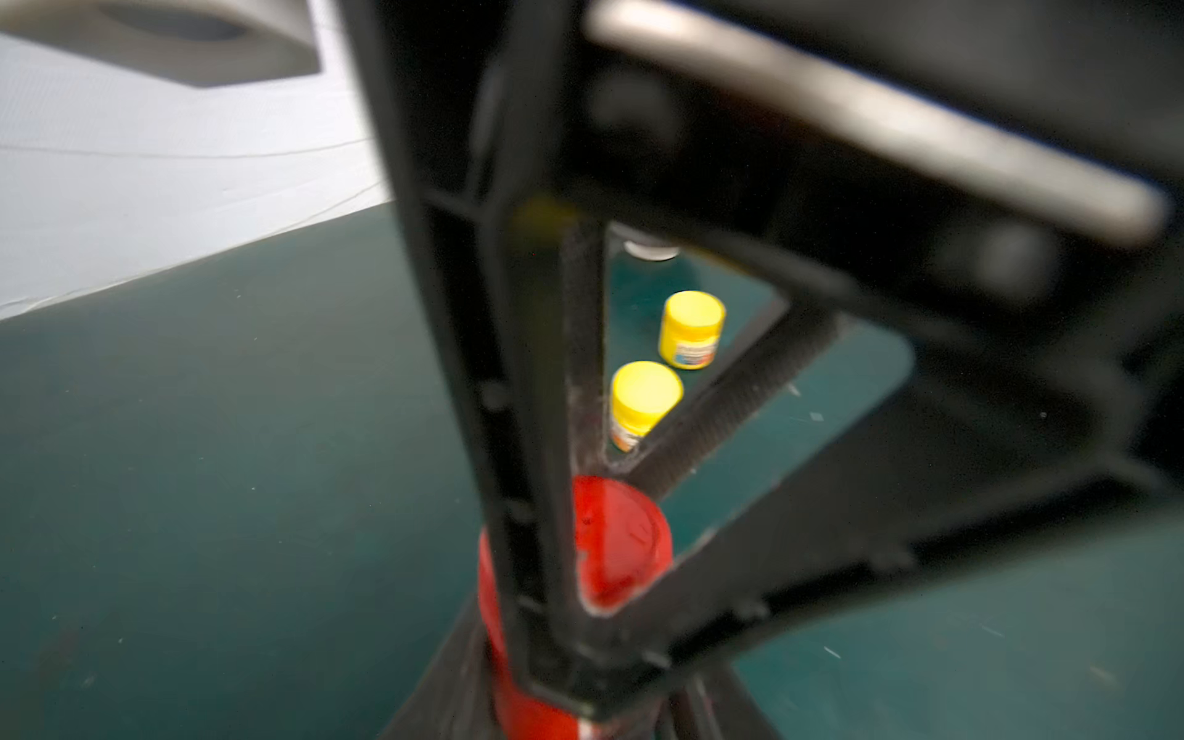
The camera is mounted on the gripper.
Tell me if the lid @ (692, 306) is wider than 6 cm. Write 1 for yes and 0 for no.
0
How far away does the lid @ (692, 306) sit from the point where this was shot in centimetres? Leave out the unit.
23.9
